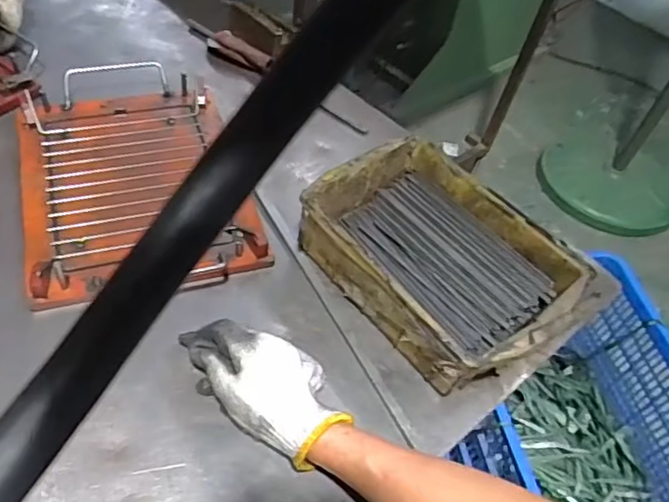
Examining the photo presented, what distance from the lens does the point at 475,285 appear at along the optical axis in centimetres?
61.8

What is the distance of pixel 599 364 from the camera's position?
4.370 ft

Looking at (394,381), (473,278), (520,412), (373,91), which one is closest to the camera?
(394,381)

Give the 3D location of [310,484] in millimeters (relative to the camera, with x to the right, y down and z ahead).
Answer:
(-20, 192, 477)

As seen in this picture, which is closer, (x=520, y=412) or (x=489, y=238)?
(x=489, y=238)

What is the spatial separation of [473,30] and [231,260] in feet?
5.638

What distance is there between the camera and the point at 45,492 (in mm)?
433

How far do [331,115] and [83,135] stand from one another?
32.3cm

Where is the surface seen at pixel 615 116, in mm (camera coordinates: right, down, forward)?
(1077, -521, 2414)

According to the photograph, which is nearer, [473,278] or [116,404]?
[116,404]

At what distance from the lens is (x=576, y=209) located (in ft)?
6.405

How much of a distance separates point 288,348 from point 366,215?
0.755 feet

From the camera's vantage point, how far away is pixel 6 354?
50.4 centimetres

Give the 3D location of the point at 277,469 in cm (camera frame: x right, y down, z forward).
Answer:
(-4.8, 18.2, 47.9)

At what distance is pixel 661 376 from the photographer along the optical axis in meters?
1.188

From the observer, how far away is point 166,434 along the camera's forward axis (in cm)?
48.0

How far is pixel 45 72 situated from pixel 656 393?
1222mm

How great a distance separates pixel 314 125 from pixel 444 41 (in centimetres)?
136.3

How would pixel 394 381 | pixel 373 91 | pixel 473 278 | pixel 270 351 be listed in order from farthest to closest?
1. pixel 373 91
2. pixel 473 278
3. pixel 394 381
4. pixel 270 351

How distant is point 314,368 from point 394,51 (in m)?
1.781

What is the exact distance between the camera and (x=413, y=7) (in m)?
1.954

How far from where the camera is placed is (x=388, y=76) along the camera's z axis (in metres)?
2.124

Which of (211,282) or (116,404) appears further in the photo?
(211,282)
